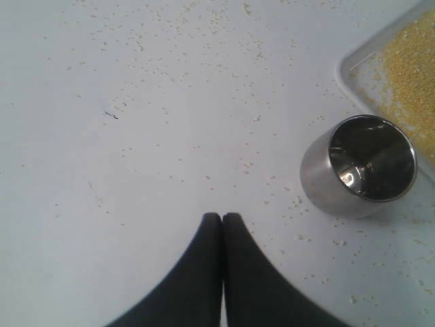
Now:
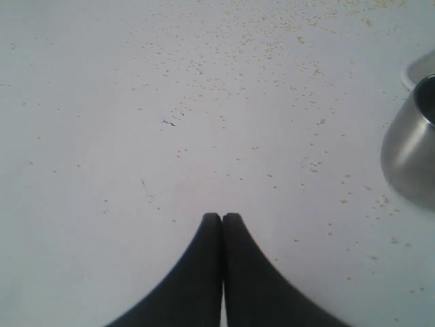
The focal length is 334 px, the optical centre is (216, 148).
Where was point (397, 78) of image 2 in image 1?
[331, 68]
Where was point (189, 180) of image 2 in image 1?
[135, 182]
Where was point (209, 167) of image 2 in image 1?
[153, 168]
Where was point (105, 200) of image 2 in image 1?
[56, 205]
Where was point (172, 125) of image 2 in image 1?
[115, 117]
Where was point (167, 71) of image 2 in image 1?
[105, 43]
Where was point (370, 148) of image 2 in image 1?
[295, 148]
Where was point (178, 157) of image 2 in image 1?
[123, 156]
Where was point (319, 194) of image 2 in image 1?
[248, 196]
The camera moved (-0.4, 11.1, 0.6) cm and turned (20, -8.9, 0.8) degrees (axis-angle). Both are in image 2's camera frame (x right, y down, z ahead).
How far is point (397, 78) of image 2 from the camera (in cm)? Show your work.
In image 1: (331, 68)
Lens distortion: small
Corrected for the turn = (331, 68) rotated by (-20, 8.9, -0.8) degrees = (389, 183)
Disparity in y = 183 − 78 = 105 px
Pixels from centre = 183 − 148 = 35 px
Depth = (focal length × move down − pixels from centre × move ahead) / disparity = (334 × 11.1 − 35 × 0.6) / 105 = (3707.4 − 21) / 105 = 3686.4 / 105 = 35.1 cm
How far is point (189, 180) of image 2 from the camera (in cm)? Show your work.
In image 1: (135, 182)
Lens distortion: small
Corrected for the turn = (135, 182) rotated by (-20, 8.9, -0.8) degrees = (185, 308)
Disparity in y = 308 − 180 = 128 px
Pixels from centre = 308 − 148 = 160 px
Depth = (focal length × move down − pixels from centre × move ahead) / disparity = (334 × 11.1 − 160 × 0.6) / 128 = (3707.4 − 96) / 128 = 3611.4 / 128 = 28.2 cm
